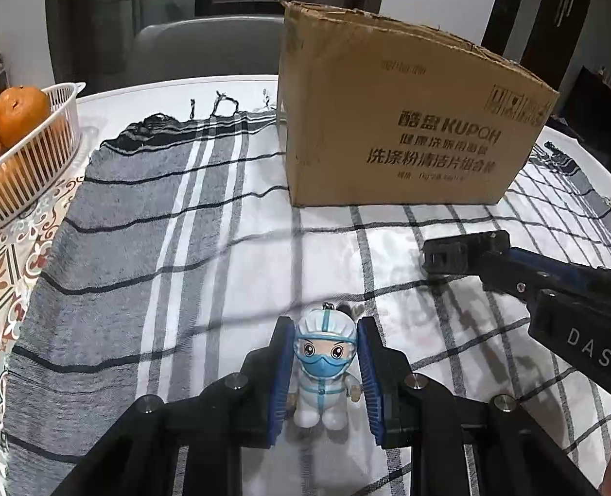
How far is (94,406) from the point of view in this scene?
4.96 inches

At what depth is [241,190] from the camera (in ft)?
0.831

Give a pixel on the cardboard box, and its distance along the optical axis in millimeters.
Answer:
[406,125], 191 millimeters

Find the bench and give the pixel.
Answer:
(207, 49)

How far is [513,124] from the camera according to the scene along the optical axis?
195 millimetres

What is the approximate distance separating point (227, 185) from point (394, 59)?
0.173m

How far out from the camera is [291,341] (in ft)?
0.363

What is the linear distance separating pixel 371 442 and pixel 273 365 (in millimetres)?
96

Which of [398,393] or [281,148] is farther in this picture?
[281,148]

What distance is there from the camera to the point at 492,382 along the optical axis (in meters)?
0.158

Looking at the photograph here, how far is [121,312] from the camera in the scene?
0.169 metres

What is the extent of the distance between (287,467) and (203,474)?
10.4cm

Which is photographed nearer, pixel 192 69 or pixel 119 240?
pixel 119 240

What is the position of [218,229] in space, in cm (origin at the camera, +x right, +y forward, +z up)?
(-6.7, 22.3, 1.5)

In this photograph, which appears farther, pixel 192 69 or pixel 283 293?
pixel 192 69

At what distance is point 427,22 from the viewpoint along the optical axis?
1.014 metres

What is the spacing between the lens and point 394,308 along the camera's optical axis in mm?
192

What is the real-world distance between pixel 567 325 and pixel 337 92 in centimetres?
17.2

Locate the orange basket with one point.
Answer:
[11, 172]

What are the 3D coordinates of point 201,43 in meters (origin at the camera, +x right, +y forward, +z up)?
(-0.201, 0.440, 0.381)
